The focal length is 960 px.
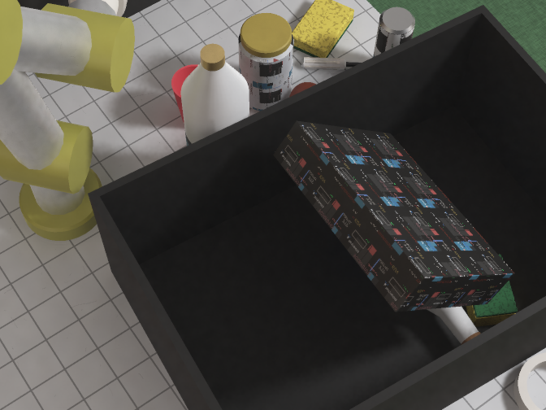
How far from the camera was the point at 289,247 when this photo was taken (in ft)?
4.535

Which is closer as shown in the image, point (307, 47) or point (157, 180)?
point (157, 180)

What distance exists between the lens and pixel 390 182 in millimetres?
1213

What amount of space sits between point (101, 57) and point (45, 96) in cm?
42.0

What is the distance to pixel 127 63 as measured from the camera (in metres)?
1.196

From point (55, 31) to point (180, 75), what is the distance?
39.0 centimetres

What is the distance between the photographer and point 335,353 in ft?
4.277

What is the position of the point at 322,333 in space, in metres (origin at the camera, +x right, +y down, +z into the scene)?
(0.068, 0.175, 1.318)

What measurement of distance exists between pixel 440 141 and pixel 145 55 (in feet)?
1.618

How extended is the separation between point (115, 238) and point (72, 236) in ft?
0.840

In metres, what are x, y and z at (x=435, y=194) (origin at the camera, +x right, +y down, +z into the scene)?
(0.212, -0.014, 1.263)

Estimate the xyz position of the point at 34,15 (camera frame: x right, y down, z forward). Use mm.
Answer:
(-259, -206, 1038)

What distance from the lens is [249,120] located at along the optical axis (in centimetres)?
122.8

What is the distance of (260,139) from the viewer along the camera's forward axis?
4.168 feet

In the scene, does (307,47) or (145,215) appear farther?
(307,47)

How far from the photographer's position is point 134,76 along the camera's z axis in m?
1.535

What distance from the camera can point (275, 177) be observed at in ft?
4.524

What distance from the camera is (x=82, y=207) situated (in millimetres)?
1374

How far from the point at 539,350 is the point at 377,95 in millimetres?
412

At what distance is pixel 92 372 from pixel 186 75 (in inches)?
18.22
